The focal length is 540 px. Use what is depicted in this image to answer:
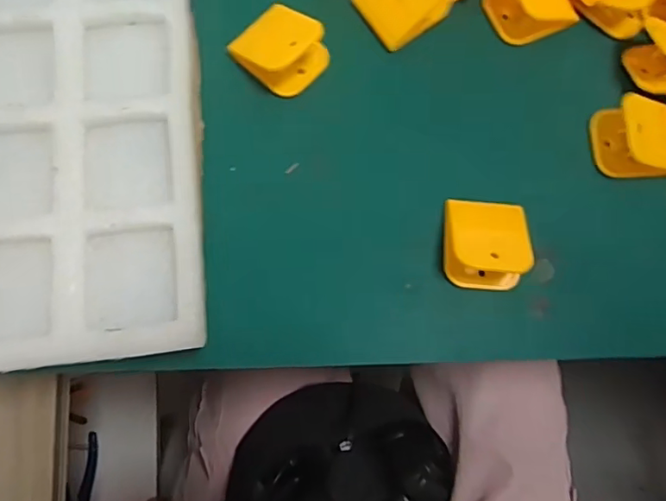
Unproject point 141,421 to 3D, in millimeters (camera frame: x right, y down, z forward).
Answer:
(-239, 214, 680)

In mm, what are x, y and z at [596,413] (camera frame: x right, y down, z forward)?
(545, 336, 1122)

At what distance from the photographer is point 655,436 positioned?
1048mm

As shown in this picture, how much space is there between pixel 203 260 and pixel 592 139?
269 mm

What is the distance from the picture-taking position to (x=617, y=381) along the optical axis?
1089mm

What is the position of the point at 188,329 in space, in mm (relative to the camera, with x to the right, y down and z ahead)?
(-81, 44, 304)

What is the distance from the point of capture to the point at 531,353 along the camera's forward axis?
0.337 meters

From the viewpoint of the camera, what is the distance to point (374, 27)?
0.371 m

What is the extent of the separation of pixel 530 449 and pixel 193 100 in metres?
0.395

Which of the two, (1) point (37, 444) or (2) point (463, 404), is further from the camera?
(2) point (463, 404)

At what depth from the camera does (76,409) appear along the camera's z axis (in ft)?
2.208

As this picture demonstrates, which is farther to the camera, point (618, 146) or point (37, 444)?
point (37, 444)

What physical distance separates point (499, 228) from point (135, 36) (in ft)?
0.844

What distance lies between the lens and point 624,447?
1088mm

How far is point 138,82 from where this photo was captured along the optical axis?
335 mm

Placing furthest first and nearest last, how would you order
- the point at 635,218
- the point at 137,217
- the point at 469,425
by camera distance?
the point at 469,425 > the point at 635,218 > the point at 137,217

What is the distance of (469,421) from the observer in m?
0.454

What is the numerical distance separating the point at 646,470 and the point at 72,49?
3.924 ft

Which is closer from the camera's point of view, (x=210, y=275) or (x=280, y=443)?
(x=210, y=275)

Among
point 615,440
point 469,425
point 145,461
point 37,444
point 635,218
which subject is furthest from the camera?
point 615,440

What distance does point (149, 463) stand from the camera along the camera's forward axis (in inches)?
26.24

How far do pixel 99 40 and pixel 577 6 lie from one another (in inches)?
12.72

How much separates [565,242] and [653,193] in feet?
0.230
